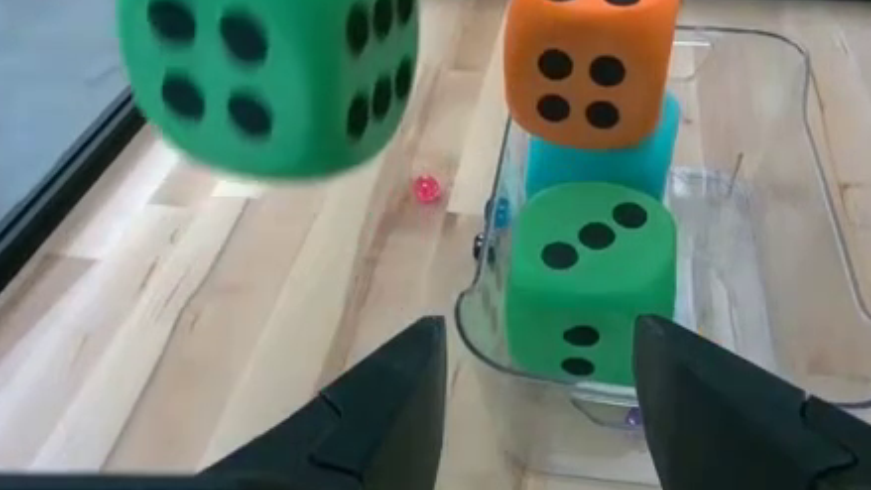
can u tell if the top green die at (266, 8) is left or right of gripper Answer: Left.
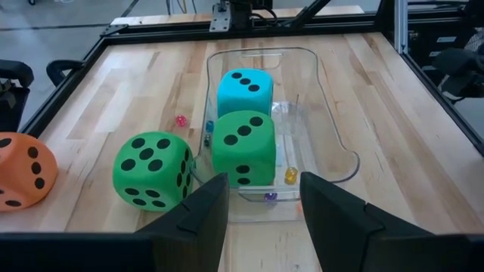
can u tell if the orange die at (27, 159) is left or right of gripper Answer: Left.
